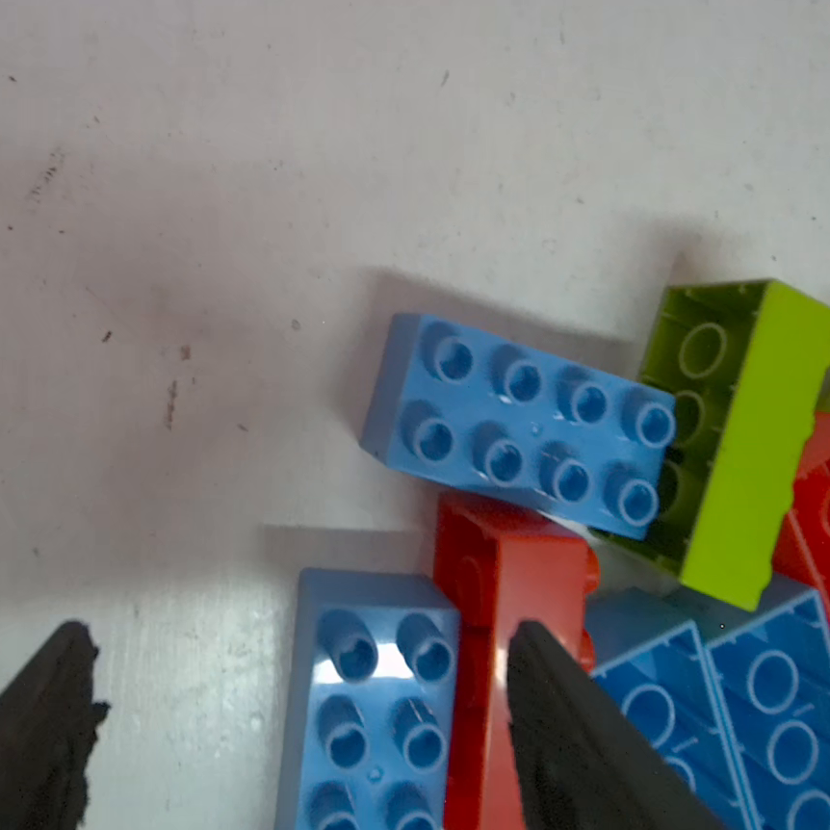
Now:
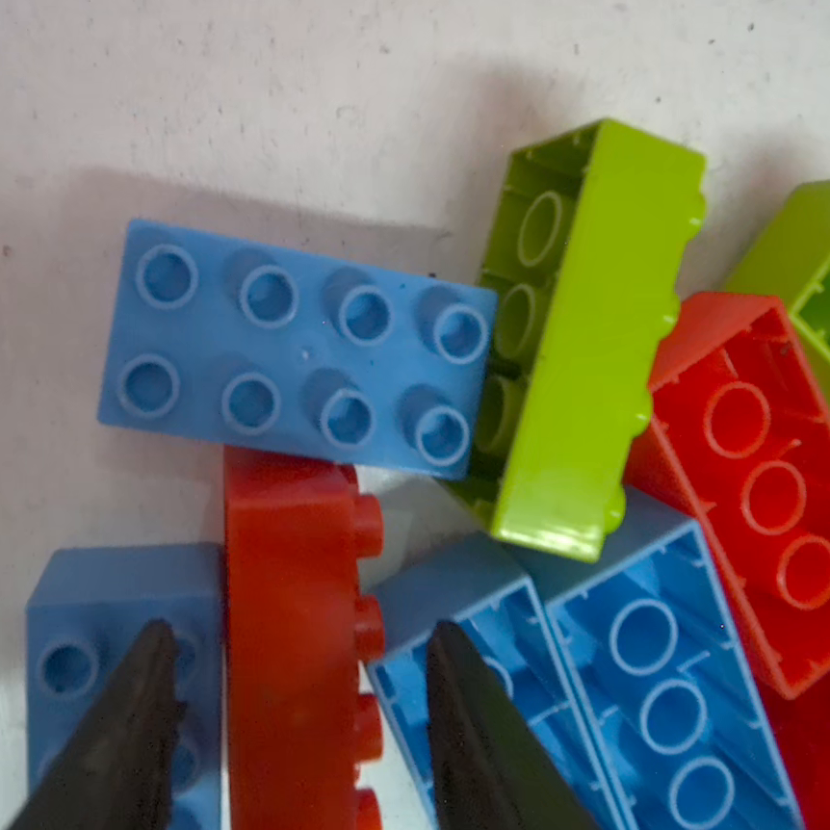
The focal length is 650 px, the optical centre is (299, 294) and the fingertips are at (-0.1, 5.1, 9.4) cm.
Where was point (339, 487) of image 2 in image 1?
[570, 533]
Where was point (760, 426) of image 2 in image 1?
out of view
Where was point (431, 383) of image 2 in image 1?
[629, 461]
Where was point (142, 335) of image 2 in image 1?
[434, 402]
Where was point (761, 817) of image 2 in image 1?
out of view
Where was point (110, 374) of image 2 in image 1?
[407, 428]
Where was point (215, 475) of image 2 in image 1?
[431, 519]
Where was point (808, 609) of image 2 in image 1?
out of view
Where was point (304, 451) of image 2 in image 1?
[533, 503]
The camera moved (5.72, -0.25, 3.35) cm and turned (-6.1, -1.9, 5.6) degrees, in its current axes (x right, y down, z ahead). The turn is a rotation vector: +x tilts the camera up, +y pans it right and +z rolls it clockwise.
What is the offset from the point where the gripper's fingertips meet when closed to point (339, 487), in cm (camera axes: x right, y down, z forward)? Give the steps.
In image 1: (570, 533)
Lens distortion: small
Corrected for the turn = (570, 533) rotated by (6.1, 1.9, -5.6) degrees = (605, 432)
Disparity in x = 605 - 339 = 266 px
Pixels from centre = 605 - 299 = 306 px
Depth = (focal length × move right - pixels from centre × move ahead) / disparity = (650 × 5.72 - 306 × 3.35) / 266 = (3718 - 1025.1) / 266 = 2692.9 / 266 = 10.1 cm
Right of the camera ≈ 0.6 cm
Down from the camera ≈ 2.8 cm
Offset = (right, down, depth) - fingertips = (0.6, 2.8, 10.1) - (-0.1, 5.1, 9.4) = (0.7, -2.3, 0.7) cm
Between the fingers? no
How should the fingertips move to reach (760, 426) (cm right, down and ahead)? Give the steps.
In image 1: out of view, so can't triangulate
Depth by eye ≈ 11.9 cm
Right of the camera = (x - centre x) × depth / focal length = (760 - 299) × 11.9 / 650 = 8.4 cm
Down from the camera = (y - centre y) × depth / focal length = (426 - 294) × 11.9 / 650 = 2.4 cm
Offset = (right, down, depth) - fingertips = (8.4, 2.4, 11.9) - (-0.1, 5.1, 9.4) = (8.5, -2.7, 2.5) cm
Between the fingers? no
